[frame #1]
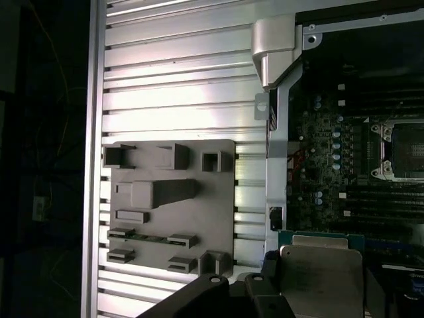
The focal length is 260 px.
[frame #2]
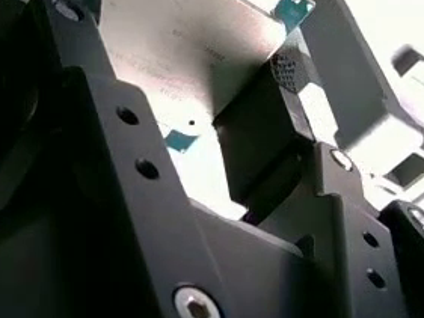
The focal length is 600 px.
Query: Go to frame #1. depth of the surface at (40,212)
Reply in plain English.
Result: Somewhere near 1.6 m.
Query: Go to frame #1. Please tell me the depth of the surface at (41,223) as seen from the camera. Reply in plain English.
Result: 1.6 m from the camera.
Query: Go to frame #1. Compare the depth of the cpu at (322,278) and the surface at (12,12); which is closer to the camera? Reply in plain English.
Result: The closer one is the cpu at (322,278).
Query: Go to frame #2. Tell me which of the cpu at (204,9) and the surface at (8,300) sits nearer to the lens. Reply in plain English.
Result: The nearer one is the surface at (8,300).
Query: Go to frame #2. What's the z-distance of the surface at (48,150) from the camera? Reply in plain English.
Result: About 0.1 m.
